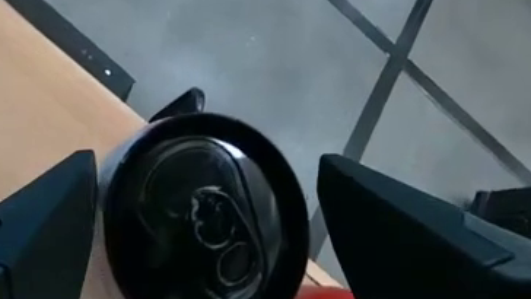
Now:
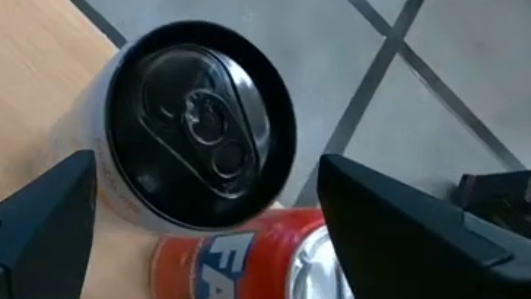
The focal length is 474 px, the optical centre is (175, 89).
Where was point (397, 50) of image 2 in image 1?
[402, 67]
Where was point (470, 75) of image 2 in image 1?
[477, 89]
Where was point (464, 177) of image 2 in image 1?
[479, 193]
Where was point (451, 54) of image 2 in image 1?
[456, 69]
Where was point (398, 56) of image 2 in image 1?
[404, 73]
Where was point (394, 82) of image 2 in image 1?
[401, 99]
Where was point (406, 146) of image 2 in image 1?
[417, 165]
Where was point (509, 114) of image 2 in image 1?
[520, 127]
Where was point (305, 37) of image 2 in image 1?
[308, 59]
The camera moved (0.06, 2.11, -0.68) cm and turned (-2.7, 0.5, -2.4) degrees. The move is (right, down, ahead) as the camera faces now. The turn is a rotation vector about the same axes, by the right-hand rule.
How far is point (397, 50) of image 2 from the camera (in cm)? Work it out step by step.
Match in image 1: (402, 67)
Lens distortion: small
Corrected for the turn = (402, 67) rotated by (2.7, -0.5, 2.4) degrees = (399, 54)
Parallax in y = 54 − 50 = 4 px, too small to triangulate
Depth ≈ 189.6 cm
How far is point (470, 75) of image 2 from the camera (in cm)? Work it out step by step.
Match in image 1: (477, 89)
Lens distortion: small
Corrected for the turn = (477, 89) rotated by (2.7, -0.5, 2.4) degrees = (472, 79)
Parallax in y = 79 − 75 = 4 px, too small to triangulate
Depth ≈ 206.3 cm
